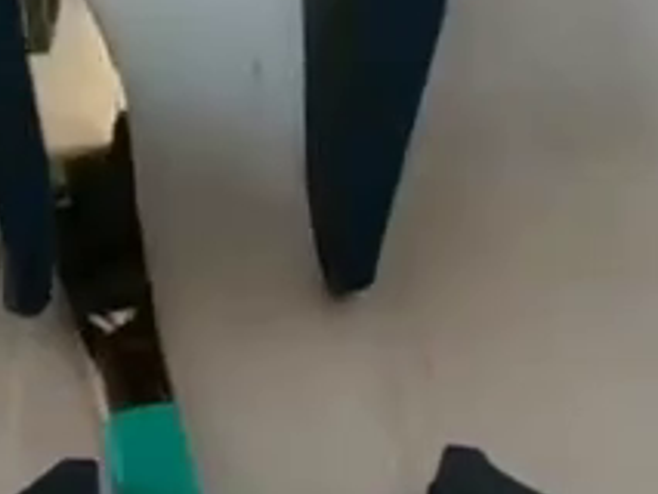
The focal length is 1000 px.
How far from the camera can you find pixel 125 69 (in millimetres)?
170

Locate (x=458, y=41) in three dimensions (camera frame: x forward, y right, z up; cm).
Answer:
(17.6, 2.0, 3.4)

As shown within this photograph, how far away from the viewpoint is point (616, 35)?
0.177 meters

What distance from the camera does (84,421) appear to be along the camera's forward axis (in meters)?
0.116

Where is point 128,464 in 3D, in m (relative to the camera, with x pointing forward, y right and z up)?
(0.104, -0.022, -0.023)

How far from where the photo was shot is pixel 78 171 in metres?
0.135

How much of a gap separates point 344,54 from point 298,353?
37 mm

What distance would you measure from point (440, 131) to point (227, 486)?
7.3 centimetres

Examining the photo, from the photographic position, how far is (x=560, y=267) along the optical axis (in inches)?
5.52

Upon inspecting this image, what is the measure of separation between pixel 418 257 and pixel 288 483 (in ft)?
0.139

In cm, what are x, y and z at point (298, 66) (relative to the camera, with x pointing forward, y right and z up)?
(17.0, -0.6, 2.9)

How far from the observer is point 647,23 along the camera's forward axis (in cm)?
18.0

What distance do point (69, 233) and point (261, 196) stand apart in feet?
0.098

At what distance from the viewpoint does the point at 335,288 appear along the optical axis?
132 millimetres

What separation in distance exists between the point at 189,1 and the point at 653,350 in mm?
101

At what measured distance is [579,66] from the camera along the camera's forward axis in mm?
171

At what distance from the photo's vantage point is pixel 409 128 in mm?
128

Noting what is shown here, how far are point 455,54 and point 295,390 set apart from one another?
7.6 centimetres
